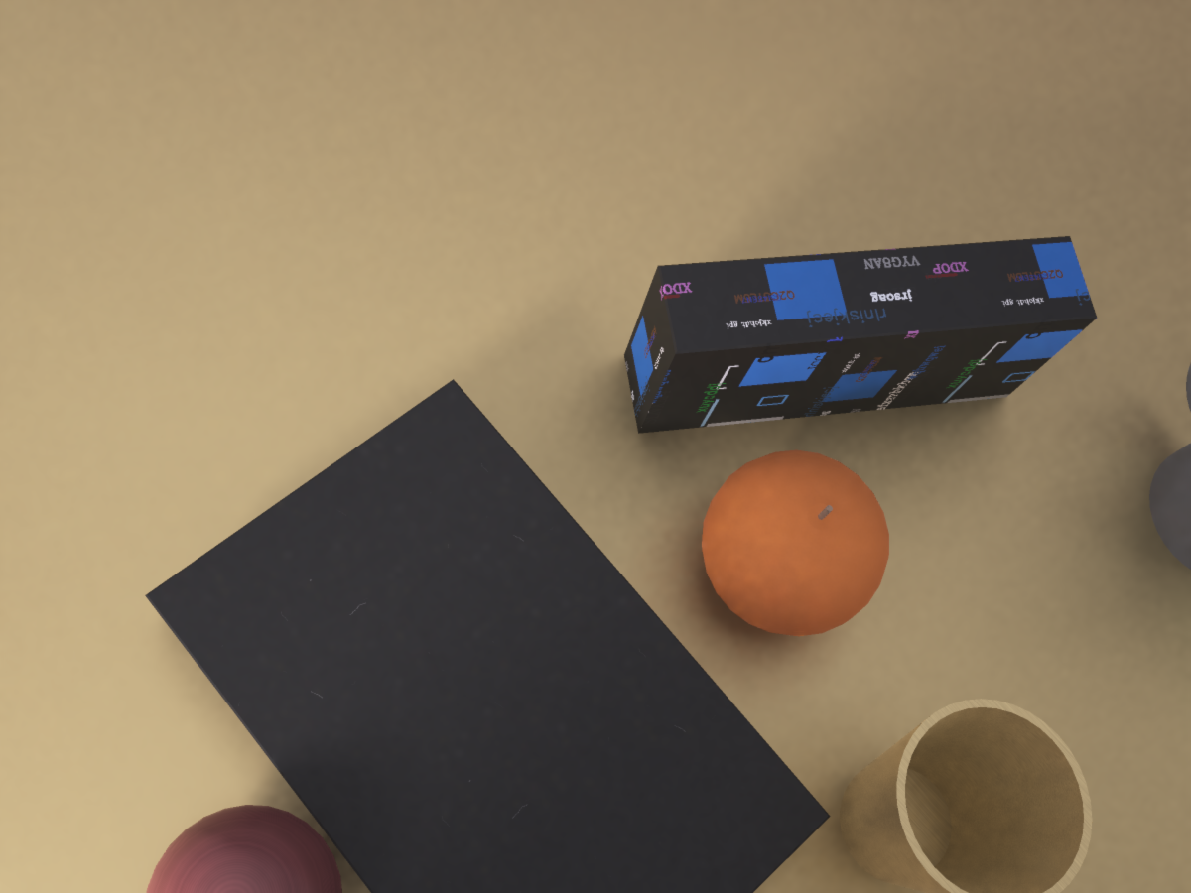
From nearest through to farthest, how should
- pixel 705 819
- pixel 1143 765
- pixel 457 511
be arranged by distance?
pixel 705 819
pixel 457 511
pixel 1143 765

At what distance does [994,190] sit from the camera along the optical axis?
2.044 ft

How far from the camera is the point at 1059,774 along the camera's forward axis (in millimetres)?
430

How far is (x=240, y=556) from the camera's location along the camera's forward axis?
0.462 metres

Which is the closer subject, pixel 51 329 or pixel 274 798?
pixel 274 798

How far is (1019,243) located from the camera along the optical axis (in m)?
0.509

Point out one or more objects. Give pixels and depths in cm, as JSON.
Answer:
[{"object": "cup", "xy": [972, 806], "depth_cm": 48.3}]

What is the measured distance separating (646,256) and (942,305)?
0.489 ft

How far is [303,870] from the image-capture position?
0.407m

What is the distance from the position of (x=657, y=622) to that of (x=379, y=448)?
0.131 metres

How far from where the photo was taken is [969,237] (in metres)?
0.610

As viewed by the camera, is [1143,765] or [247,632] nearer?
[247,632]

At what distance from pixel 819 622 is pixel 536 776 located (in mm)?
125

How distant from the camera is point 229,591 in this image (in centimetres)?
45.6

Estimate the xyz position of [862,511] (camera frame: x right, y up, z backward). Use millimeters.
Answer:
(105, -25, -474)

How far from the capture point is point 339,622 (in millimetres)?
458

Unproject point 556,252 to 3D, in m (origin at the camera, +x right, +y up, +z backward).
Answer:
(-0.019, 0.092, -0.573)

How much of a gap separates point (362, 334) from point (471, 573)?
13.5cm
